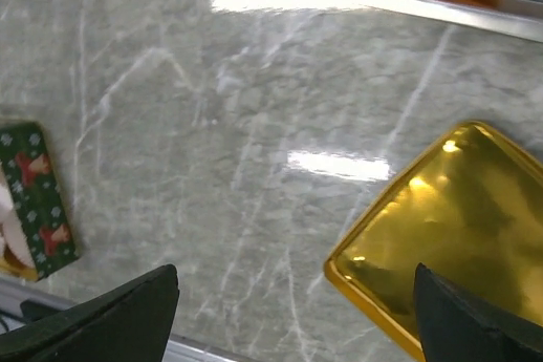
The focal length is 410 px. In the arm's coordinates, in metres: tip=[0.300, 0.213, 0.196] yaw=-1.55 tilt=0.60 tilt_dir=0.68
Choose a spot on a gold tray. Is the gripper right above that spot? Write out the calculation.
Gold tray: at (475, 211)
Going straight down, the gripper lands at: (399, 156)
Offset right in the image ≈ 0.058 m
Offset up in the image ≈ -0.034 m
Image right, in the arm's axes = (cos(yaw), sin(yaw)) = (cos(-1.55), sin(-1.55)) = (0.021, -1.000)
Image up, in the arm's axes = (-sin(yaw), cos(yaw)) = (1.000, 0.021)
Move = offset right · image right + offset up · image up = 0.058 · (0.021, -1.000) + (-0.034) · (1.000, 0.021) = (-0.033, -0.059) m
Goal = tip + move = (0.300, 0.213) + (-0.033, -0.059) = (0.267, 0.154) m
Distance to move = √((-0.033)² + (-0.059)²) = 0.068 m
Lined up (within 0.02 m)? 0.068 ≥ 0.02, so no
